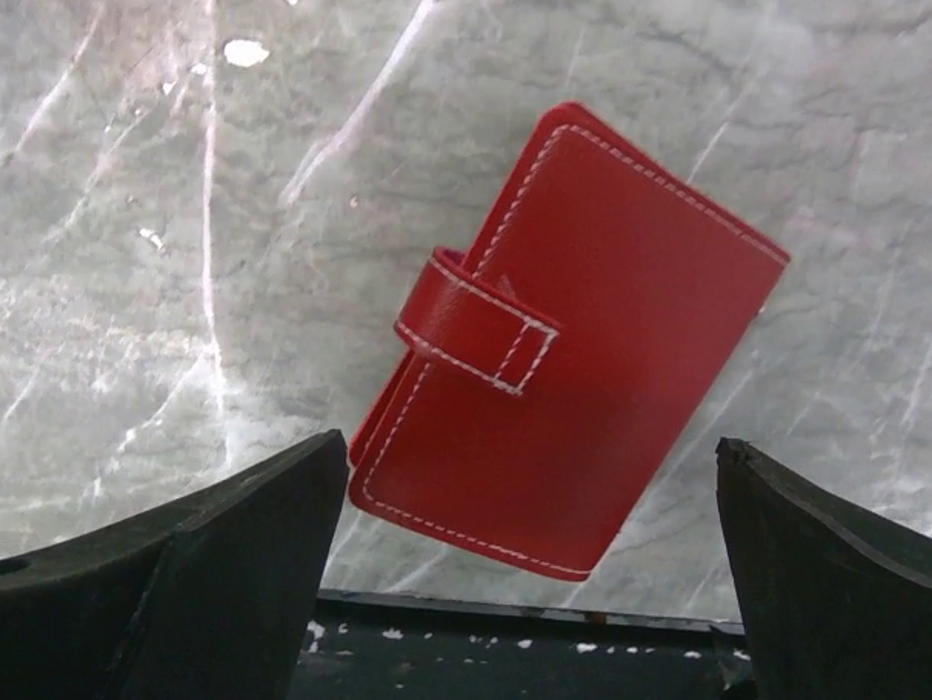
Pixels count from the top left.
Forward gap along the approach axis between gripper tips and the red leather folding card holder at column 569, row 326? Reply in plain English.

1.0 inches from the fingertips.

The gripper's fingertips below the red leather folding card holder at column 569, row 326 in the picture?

Yes.

